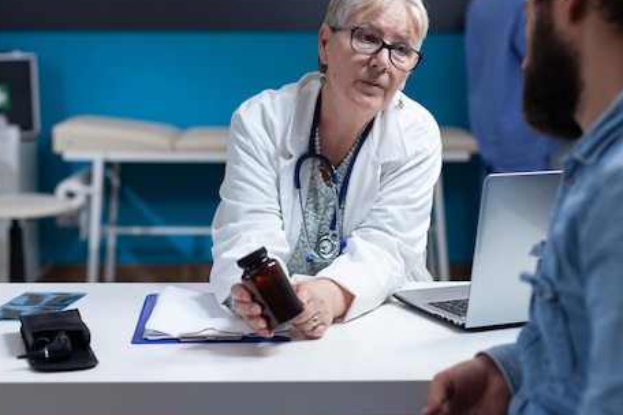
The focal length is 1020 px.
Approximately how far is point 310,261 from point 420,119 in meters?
0.38

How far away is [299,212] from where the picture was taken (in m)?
1.99

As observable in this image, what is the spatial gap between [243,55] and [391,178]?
2.89 meters

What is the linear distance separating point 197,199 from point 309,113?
294 cm

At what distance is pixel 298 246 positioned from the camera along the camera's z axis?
2.00 metres

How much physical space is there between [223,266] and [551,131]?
2.57 feet

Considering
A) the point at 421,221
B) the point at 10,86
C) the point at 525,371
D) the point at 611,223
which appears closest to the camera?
the point at 611,223

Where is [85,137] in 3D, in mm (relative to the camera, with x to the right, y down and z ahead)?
(-925, -288, 4189)

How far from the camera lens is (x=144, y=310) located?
178 cm

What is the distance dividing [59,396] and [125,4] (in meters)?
3.57

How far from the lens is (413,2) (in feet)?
6.64

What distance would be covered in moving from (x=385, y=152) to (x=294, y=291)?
559 mm

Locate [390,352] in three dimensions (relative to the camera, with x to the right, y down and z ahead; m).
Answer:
(0.12, 0.22, 1.55)

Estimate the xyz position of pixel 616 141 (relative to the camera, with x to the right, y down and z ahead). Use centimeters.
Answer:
(31, -7, 103)

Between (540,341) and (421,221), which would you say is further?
(421,221)

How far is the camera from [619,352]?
2.96 feet

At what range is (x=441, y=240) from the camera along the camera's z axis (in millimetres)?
4459

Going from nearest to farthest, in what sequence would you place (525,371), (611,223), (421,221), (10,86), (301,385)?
(611,223), (525,371), (301,385), (421,221), (10,86)

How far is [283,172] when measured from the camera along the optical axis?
78.3 inches

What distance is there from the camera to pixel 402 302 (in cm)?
186

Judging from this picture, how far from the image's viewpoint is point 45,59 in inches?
187

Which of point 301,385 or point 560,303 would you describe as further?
point 301,385

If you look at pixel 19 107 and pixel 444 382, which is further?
pixel 19 107
